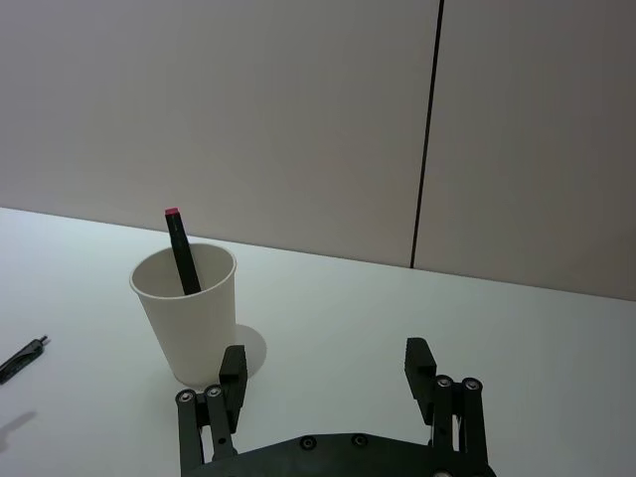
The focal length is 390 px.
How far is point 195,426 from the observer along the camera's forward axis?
0.450ft

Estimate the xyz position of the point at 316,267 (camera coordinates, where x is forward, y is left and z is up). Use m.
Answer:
(0.537, -0.002, -0.039)

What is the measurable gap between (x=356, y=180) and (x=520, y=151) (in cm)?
18.6

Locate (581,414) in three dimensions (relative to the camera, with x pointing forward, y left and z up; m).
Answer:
(0.336, -0.231, -0.152)

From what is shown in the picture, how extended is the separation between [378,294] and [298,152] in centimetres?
20.4

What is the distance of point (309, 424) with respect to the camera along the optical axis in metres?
0.332

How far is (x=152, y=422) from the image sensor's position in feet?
1.100

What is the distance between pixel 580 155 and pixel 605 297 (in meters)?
0.184

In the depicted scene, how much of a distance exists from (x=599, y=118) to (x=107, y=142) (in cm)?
61.6

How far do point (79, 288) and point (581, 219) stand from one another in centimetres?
61.2

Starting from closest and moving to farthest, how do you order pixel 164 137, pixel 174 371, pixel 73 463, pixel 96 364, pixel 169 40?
pixel 73 463
pixel 174 371
pixel 96 364
pixel 169 40
pixel 164 137

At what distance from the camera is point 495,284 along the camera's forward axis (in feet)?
1.614

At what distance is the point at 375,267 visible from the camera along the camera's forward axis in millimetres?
534

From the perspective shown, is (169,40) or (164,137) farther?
(164,137)

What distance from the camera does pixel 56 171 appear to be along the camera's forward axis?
0.630m

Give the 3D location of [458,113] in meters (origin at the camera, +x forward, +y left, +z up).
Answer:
(0.418, -0.154, 0.135)

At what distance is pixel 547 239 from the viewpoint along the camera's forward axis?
1.484 ft

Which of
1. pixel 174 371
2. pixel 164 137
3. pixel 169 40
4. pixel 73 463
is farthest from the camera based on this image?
pixel 164 137

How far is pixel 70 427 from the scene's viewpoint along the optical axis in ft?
1.092

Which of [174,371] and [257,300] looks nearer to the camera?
[174,371]

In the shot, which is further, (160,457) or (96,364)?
(96,364)

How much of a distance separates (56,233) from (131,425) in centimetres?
42.9

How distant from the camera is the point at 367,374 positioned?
1.239ft
